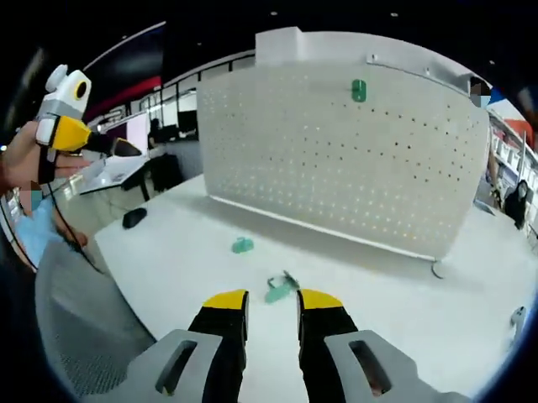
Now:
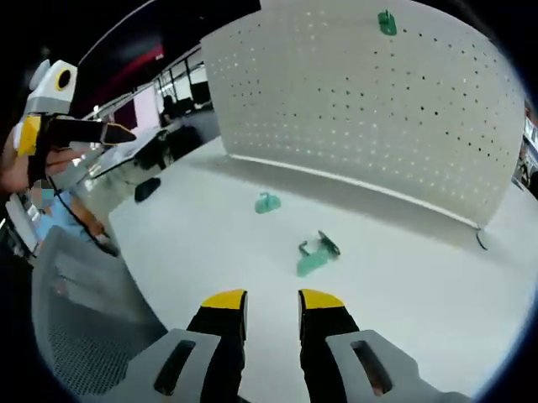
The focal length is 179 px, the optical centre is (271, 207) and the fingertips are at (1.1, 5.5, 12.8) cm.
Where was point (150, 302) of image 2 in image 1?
[141, 319]
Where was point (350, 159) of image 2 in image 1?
[316, 209]
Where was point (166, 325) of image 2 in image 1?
[156, 337]
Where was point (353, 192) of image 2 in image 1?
[316, 237]
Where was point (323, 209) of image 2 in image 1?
[289, 253]
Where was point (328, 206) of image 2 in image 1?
[293, 250]
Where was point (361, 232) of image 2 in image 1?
[320, 270]
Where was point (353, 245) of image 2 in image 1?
[313, 282]
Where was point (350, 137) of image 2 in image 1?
[317, 190]
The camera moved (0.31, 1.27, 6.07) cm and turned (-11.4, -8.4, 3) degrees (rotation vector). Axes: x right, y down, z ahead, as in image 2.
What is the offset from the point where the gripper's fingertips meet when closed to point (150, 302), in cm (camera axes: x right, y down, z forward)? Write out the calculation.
Same point in image 1: (141, 319)
Lens distortion: too large to triangulate
Depth ≈ 18.6 cm
Right of the camera ≈ -17.7 cm
Down from the camera ≈ 13.8 cm
Offset = (right, down, depth) - fingertips = (-17.7, 13.8, 18.6) - (1.1, 5.5, 12.8) = (-18.8, 8.3, 5.8) cm
Between the fingers? no
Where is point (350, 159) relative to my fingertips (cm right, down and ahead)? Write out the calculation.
Same point in image 1: (316, 209)
Lens distortion: too large to triangulate
Depth ≈ 30.6 cm
Right of the camera ≈ 14.9 cm
Down from the camera ≈ -9.1 cm
Offset = (right, down, depth) - fingertips = (14.9, -9.1, 30.6) - (1.1, 5.5, 12.8) = (13.8, -14.6, 17.8) cm
Between the fingers? no
